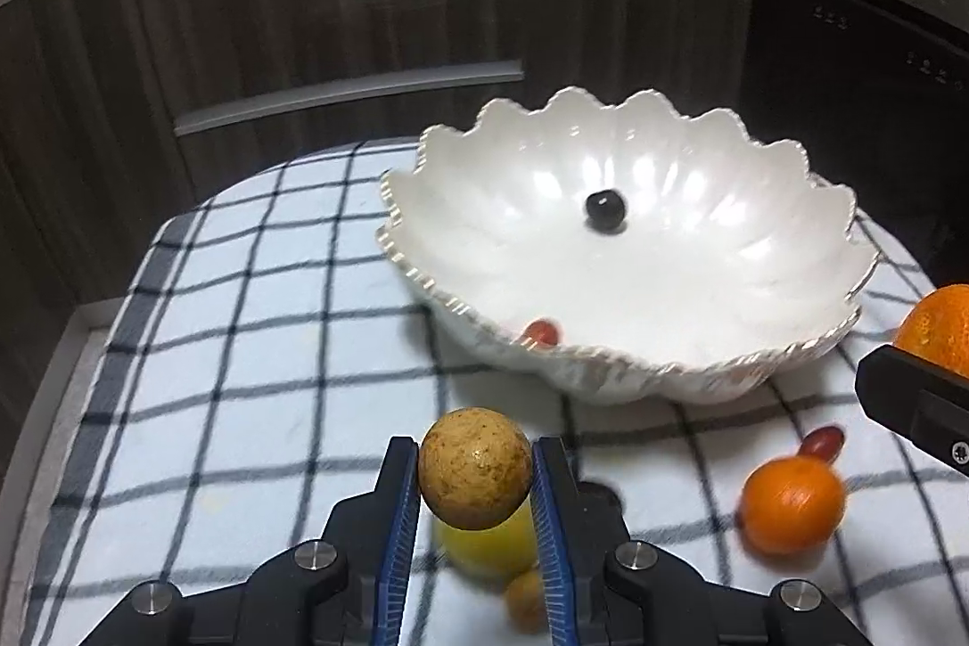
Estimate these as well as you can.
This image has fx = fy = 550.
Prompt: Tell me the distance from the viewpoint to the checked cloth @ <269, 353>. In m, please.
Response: I'd estimate 0.297 metres.

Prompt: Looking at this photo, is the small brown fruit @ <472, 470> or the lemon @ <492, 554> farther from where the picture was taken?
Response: Farther: the lemon

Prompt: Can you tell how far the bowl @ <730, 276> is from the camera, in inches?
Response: I'd estimate 12.5 inches.

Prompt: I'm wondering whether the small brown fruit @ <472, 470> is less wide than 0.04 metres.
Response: yep

